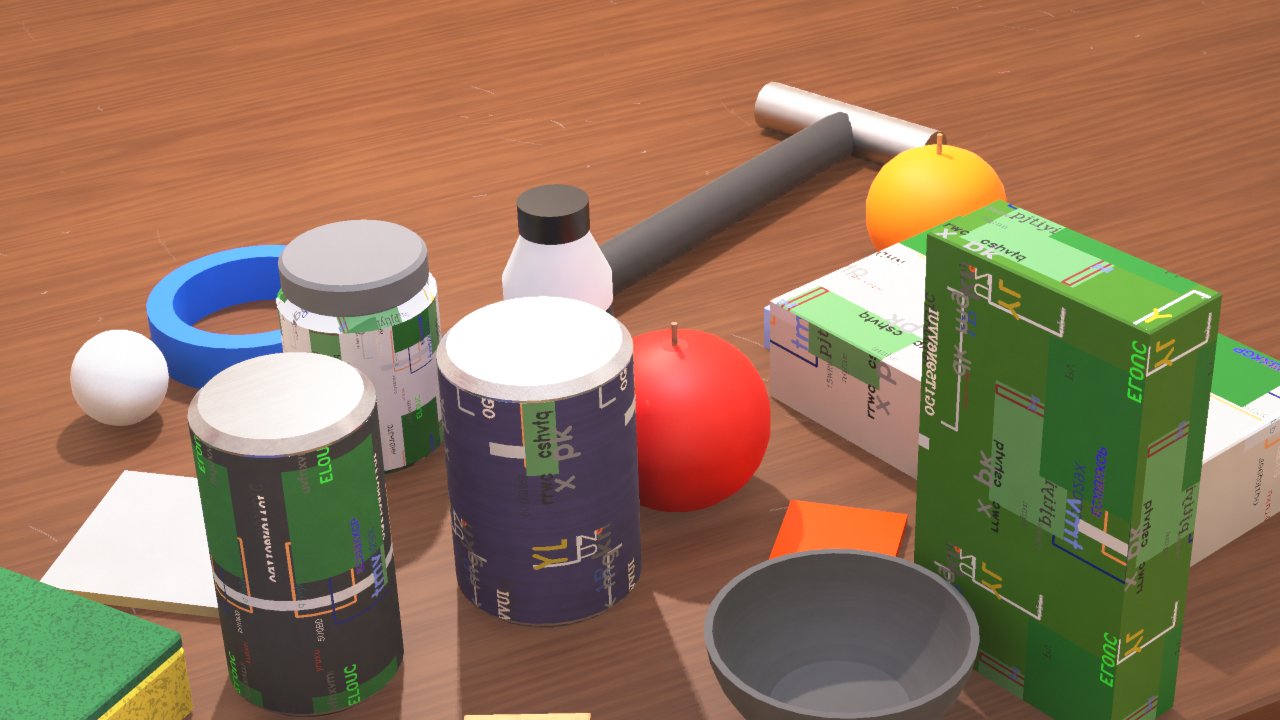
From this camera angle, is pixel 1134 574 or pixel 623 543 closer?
pixel 1134 574

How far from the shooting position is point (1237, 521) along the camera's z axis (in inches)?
34.68

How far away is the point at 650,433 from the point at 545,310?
7.0 centimetres

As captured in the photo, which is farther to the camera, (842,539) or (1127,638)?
(842,539)

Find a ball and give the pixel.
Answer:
[119,377]

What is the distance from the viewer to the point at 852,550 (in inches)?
32.36

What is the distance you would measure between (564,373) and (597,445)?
31 millimetres

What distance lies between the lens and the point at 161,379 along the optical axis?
38.36 inches

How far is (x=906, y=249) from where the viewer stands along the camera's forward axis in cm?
100.1

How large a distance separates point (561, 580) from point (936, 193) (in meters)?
0.311

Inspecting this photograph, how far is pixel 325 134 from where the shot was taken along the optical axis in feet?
4.095

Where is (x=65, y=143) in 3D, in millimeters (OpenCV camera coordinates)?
(-326, -123, 1249)

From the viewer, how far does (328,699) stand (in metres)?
0.802

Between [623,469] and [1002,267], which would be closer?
[1002,267]

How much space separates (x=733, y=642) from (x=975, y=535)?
0.316 feet

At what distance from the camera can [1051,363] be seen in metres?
0.729

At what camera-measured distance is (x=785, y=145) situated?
1.157 metres

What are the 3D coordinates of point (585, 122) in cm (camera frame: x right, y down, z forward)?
(-3.1, -13.5, 125.1)

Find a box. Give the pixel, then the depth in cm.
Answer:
(1063, 456), 74.1 cm
